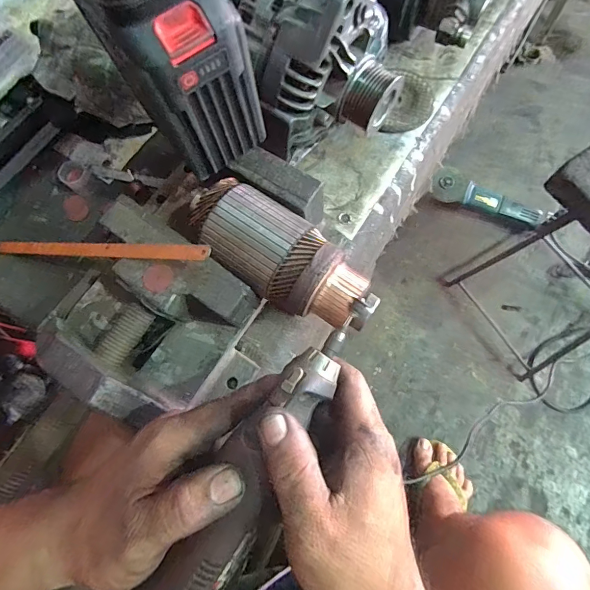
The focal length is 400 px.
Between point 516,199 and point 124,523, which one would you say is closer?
point 124,523

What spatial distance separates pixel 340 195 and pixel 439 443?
0.655 meters

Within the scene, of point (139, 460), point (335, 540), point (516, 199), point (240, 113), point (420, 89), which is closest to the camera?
point (335, 540)

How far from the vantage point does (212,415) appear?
26.3 cm

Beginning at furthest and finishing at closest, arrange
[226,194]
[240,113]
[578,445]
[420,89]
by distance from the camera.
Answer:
1. [578,445]
2. [420,89]
3. [226,194]
4. [240,113]

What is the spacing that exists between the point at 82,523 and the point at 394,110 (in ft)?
1.537

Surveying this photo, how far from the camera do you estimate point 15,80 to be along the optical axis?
0.442m

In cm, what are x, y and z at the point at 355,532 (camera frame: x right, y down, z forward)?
(3.1, 12.0, 22.0)

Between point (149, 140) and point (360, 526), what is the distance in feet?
1.463

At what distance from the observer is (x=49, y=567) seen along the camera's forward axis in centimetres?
24.9

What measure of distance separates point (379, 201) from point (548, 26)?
1144mm

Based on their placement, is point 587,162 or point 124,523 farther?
point 587,162

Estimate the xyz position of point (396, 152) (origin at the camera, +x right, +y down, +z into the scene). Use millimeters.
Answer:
(118, -167, 448)

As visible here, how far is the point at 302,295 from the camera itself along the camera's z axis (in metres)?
0.309

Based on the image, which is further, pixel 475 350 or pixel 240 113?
pixel 475 350

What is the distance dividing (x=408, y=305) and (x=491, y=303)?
20.0 cm

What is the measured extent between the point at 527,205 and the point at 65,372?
1056mm

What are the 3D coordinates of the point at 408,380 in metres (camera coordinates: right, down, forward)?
(0.258, 0.188, 0.937)

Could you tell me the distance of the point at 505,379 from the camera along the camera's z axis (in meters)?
0.925

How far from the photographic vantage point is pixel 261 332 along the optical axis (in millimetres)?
401

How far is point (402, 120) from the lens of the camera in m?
0.451

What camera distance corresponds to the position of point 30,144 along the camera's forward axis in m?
0.436

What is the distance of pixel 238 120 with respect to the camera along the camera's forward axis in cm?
29.8
